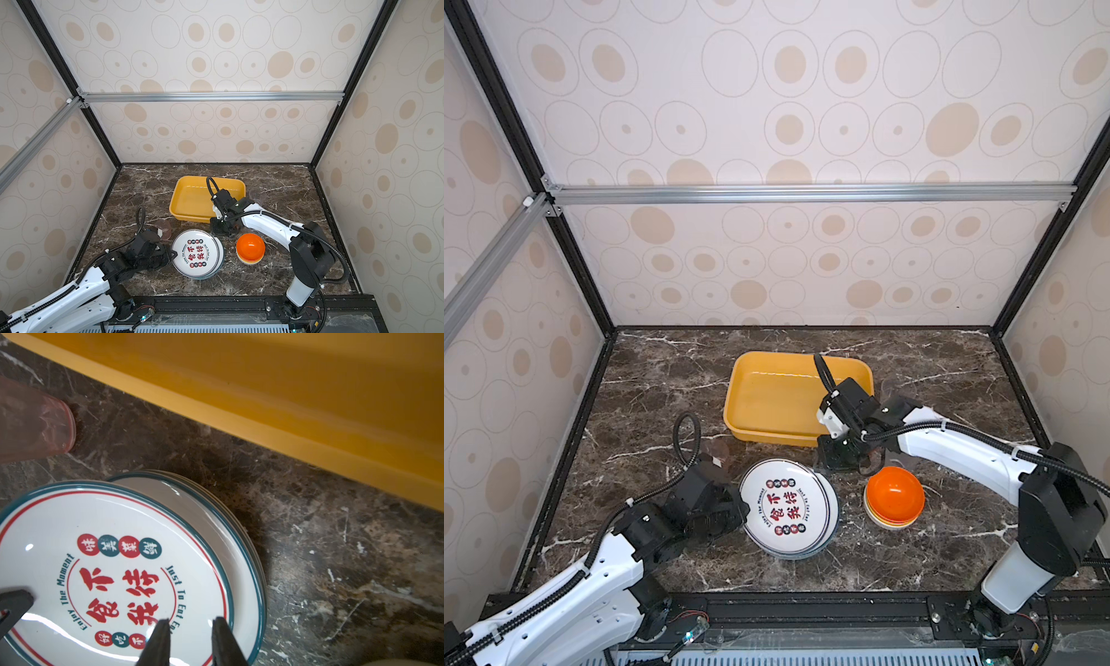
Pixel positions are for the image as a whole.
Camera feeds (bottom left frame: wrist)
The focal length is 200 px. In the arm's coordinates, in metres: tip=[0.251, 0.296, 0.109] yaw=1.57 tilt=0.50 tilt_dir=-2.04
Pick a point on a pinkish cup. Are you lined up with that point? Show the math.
Pinkish cup: at (7, 424)
Going straight down, the gripper lands at: (220, 577)
Error right in the image ~ -0.179 m
Error up in the image ~ 0.098 m
Image right, in the arm's axes = (cos(yaw), sin(yaw)) = (cos(1.57), sin(1.57)) = (0.001, 1.000)
Image up, in the arm's axes = (-sin(yaw), cos(yaw)) = (-1.000, 0.001)
Move = error right * image right + error up * image up = -0.179 * (0.001, 1.000) + 0.098 * (-1.000, 0.001) = (-0.098, -0.179) m
Target = tip + move = (0.251, 0.296) + (-0.098, -0.179) = (0.153, 0.117) m
Length of the move = sqrt((-0.098)**2 + (-0.179)**2) = 0.204 m
Lined up (within 0.02 m)? 0.204 >= 0.02, so no
